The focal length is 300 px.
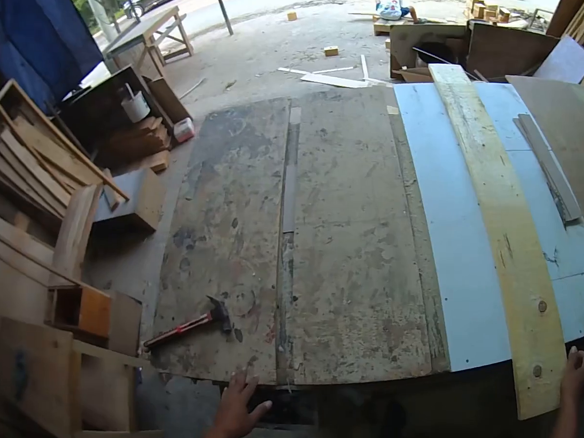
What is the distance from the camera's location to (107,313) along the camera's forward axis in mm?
1402

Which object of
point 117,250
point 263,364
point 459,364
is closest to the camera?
point 459,364

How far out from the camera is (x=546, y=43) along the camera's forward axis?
4.495ft

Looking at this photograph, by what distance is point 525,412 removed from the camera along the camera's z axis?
1.271 feet

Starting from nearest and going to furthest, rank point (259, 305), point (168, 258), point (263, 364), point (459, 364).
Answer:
point (459, 364)
point (263, 364)
point (259, 305)
point (168, 258)

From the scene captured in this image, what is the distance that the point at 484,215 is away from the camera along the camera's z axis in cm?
63.5

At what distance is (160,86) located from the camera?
2.068 metres

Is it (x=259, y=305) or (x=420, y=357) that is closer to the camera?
(x=420, y=357)

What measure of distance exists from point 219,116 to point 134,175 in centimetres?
125.9

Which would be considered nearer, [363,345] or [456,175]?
[363,345]

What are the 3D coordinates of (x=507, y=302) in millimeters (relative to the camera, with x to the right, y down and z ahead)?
(458, 185, 514)

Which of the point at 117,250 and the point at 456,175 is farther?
the point at 117,250

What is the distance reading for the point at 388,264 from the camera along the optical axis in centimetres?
65.3

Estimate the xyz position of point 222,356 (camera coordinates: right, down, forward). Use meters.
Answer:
(-0.172, 0.310, 0.638)

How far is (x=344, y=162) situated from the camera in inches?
32.79

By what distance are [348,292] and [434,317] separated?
0.199 meters

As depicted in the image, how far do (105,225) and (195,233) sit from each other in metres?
1.619

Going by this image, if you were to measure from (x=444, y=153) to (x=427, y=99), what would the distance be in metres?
0.260

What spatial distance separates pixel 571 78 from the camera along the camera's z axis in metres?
1.139

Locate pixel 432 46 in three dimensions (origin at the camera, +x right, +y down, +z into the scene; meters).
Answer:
(0.926, -1.236, 1.711)

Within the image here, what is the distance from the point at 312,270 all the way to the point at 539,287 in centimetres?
53.6

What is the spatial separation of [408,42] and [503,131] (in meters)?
1.413

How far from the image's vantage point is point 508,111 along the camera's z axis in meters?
0.786
